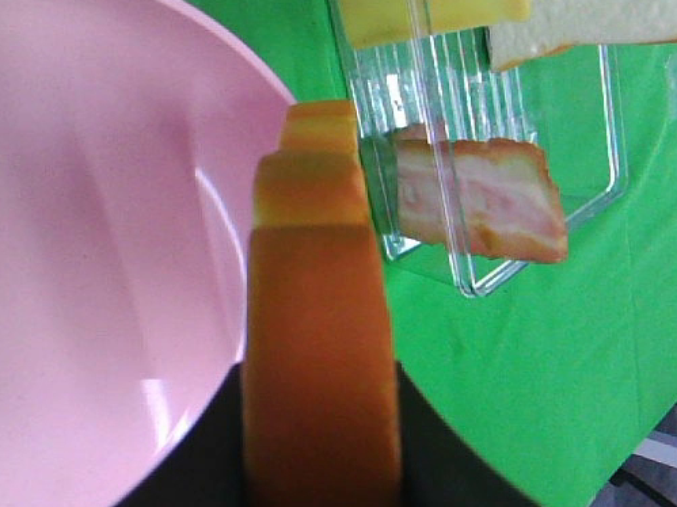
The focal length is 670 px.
I'd like the distance from the camera to the spot at pixel (320, 220).
approx. 3.6 inches
How far is the spot at pixel (139, 129) to the spot at pixel (593, 102)?
approx. 9.0 inches
Estimate depth: the spot at pixel (139, 129).
approx. 7.9 inches
Which is closest to the camera between the spot at pixel (581, 111) and the spot at pixel (634, 42)?
the spot at pixel (634, 42)
Is the spot at pixel (593, 102) nearer to the camera than the spot at pixel (669, 384), or the other way round?
the spot at pixel (593, 102)
What distance separates the spot at pixel (581, 111) from the spot at pixel (669, 384)?
approx. 11.5 inches
What's the depth to the spot at pixel (456, 80)?
approx. 12.4 inches
The spot at pixel (320, 220) from the spot at pixel (634, 42), distance?
approx. 9.6 inches
